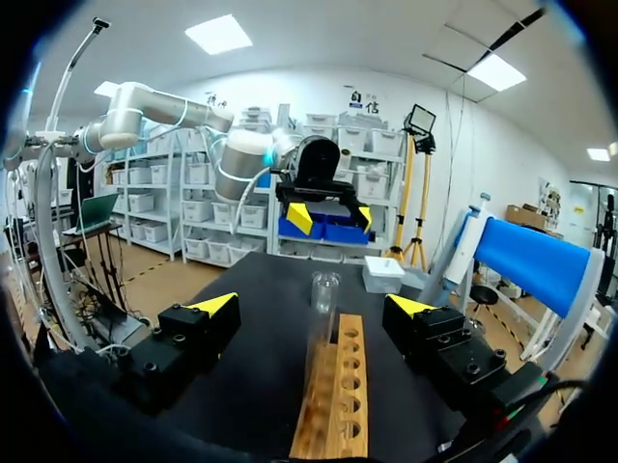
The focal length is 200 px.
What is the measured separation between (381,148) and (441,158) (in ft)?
3.491

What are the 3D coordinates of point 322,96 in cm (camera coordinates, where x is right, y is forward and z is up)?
(10.9, 212.3, 157.3)

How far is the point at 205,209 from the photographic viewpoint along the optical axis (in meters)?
2.094

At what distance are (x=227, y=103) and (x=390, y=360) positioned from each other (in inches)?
119.96

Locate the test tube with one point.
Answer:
(323, 307)

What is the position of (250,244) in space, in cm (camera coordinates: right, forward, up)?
(-68.6, 216.4, -20.3)

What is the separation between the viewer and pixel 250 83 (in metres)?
2.171

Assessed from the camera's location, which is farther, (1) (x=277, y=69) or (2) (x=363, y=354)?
(1) (x=277, y=69)

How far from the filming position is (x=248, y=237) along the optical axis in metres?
2.380

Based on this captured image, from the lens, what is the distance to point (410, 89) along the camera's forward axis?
1.965 metres

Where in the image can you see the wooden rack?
(334,411)

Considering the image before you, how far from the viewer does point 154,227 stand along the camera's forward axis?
2.257 meters

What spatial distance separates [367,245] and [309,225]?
169.2 centimetres

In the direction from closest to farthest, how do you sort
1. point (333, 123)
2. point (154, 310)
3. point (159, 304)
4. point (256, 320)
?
point (256, 320) < point (154, 310) < point (159, 304) < point (333, 123)

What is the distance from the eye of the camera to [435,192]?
7.129 feet

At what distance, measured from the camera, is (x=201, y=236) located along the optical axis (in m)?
2.376

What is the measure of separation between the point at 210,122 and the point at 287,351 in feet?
2.441

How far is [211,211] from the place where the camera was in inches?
89.12

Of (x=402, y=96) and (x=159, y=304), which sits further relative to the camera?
(x=402, y=96)
